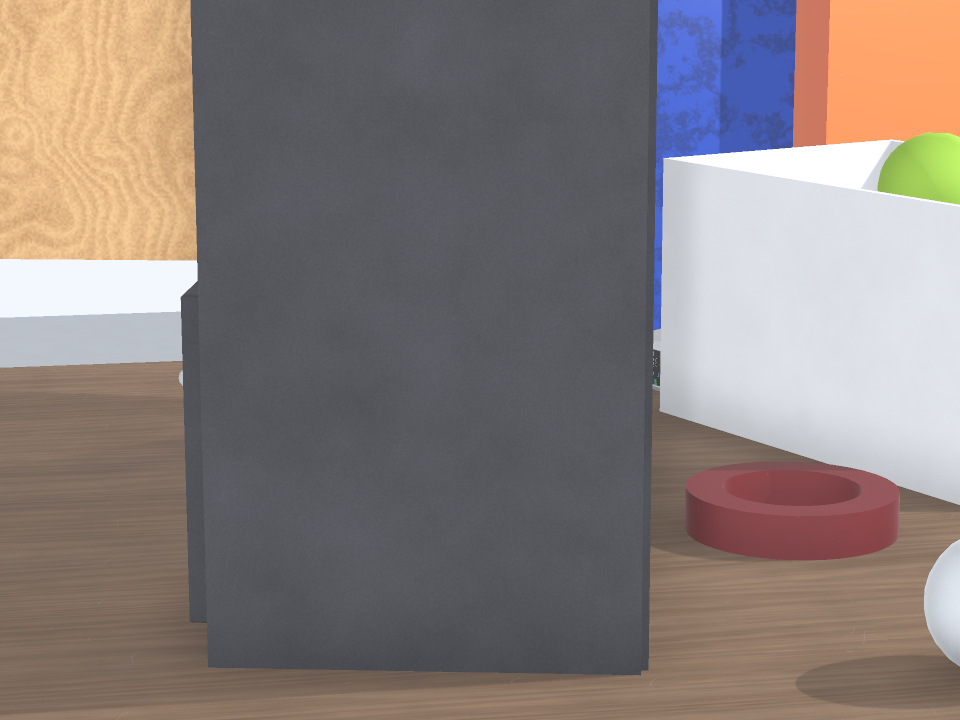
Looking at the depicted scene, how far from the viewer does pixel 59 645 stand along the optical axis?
1.08 m

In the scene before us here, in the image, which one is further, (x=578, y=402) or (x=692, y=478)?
(x=692, y=478)

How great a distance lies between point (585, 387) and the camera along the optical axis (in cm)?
101.3

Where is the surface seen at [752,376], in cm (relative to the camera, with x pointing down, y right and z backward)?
(1.0, 17.2, -146.4)

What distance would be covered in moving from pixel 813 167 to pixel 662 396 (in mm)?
191

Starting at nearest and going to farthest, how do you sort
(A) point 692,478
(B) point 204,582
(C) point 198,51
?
(C) point 198,51
(B) point 204,582
(A) point 692,478

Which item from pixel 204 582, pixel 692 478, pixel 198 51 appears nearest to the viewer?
pixel 198 51

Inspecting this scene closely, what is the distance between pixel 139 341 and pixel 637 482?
4.56 m

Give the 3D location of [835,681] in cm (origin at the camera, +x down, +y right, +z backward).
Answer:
(14.3, 15.8, -103.0)

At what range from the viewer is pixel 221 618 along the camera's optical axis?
1.04 metres

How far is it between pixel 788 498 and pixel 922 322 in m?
0.13

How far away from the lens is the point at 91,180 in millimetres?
1029

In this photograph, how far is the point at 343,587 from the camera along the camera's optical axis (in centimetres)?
103.8

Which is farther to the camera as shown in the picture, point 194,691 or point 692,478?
point 692,478

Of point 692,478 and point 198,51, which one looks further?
point 692,478

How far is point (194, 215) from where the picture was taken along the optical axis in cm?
103.0

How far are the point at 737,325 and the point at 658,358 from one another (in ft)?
0.45

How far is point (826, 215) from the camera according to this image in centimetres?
138.8

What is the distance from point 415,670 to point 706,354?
511 millimetres

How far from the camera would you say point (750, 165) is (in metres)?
1.55

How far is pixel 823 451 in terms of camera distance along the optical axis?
141.4cm

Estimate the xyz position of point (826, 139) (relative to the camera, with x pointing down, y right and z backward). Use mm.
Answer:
(-301, 473, -3161)

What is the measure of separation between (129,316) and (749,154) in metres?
4.38
